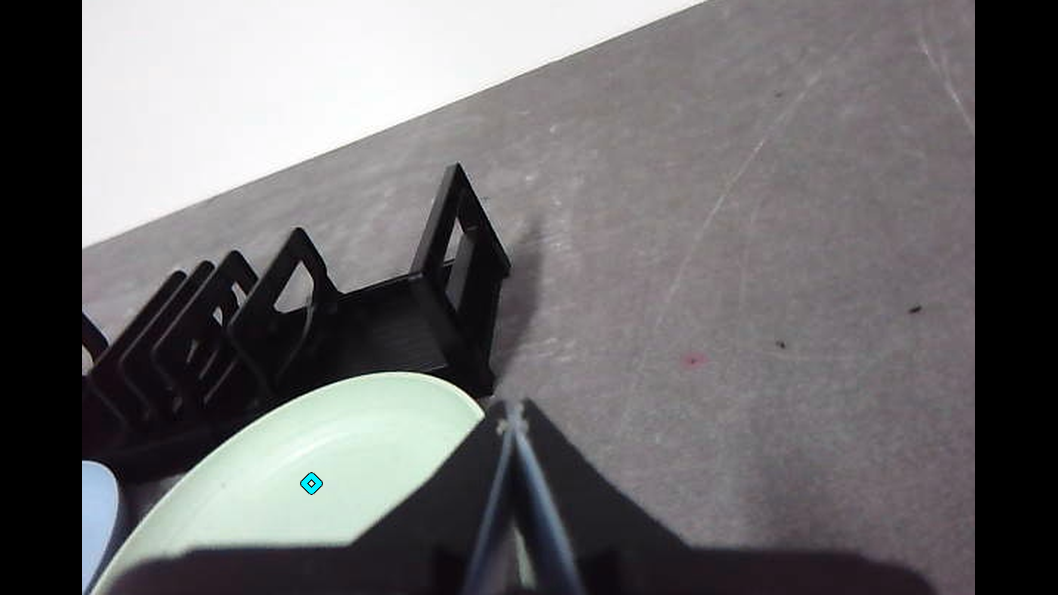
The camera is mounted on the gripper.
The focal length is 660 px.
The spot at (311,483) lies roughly 8in from the fingertips.
